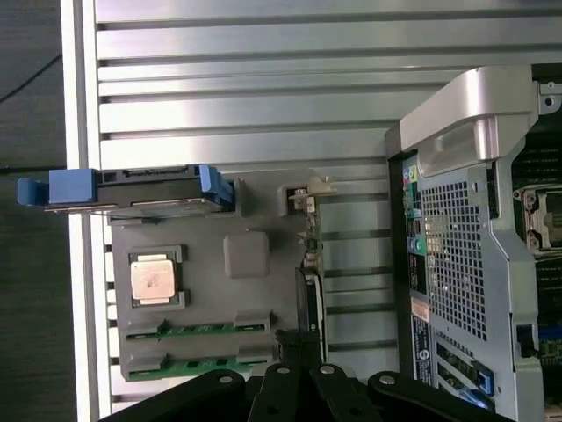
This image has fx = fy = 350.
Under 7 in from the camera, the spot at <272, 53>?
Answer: no
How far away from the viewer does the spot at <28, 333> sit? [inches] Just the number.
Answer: 46.1
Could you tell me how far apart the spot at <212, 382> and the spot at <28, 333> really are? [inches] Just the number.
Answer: 55.6
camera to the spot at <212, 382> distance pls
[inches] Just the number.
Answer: 3.8
